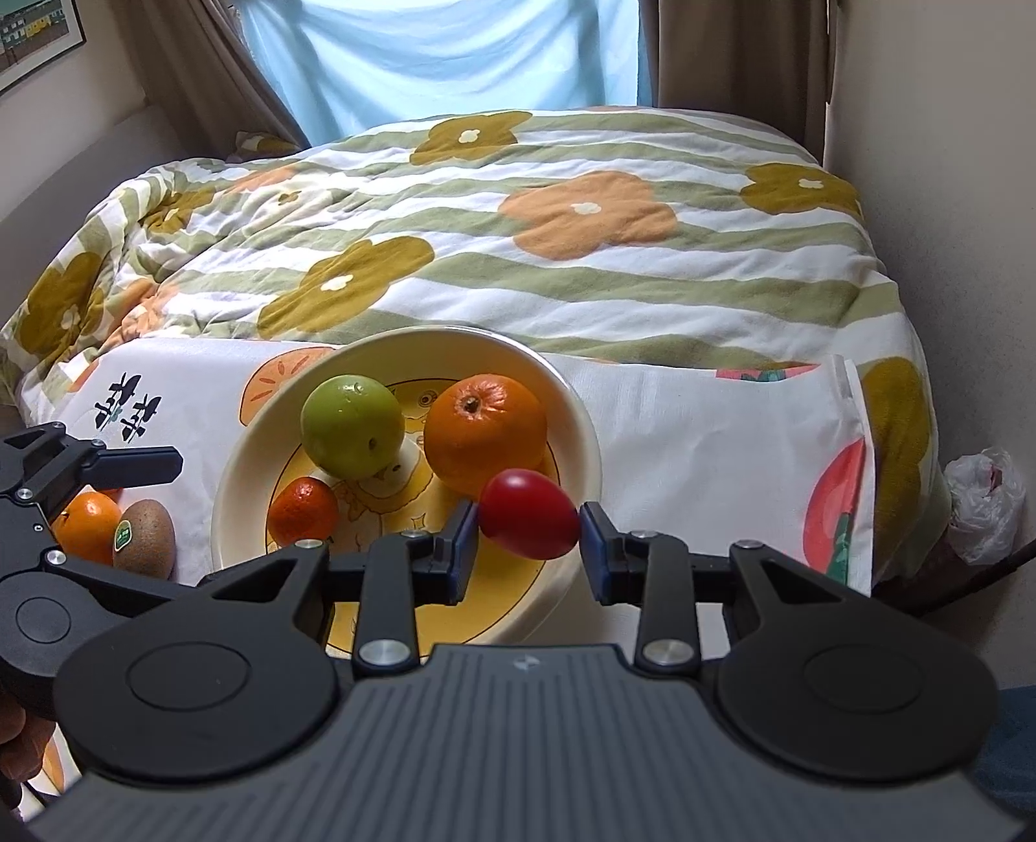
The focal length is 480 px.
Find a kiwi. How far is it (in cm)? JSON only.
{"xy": [146, 539], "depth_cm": 21.1}
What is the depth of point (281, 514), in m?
0.208
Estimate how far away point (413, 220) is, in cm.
78.4
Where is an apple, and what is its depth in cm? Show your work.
Pixel: (350, 416)
Edges: (352, 375), (352, 479)
Apparent span = 479 - 375 = 104 px
True span ≈ 5.3 cm
Depth = focal length · true span / apparent span = 480 · 5.3 / 104 = 24.5 cm
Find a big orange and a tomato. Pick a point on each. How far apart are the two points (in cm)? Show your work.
Big orange: at (487, 425), depth ≈ 21.0 cm
Tomato: at (523, 513), depth ≈ 13.5 cm
Gap across the image ≈ 2.6 cm
Depth gap = 21.0 - 13.5 = 7.5 cm
Total distance = √(gap across the image² + depth gap²) = √(2.6² + 7.5²) = 7.9 cm
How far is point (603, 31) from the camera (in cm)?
109.9
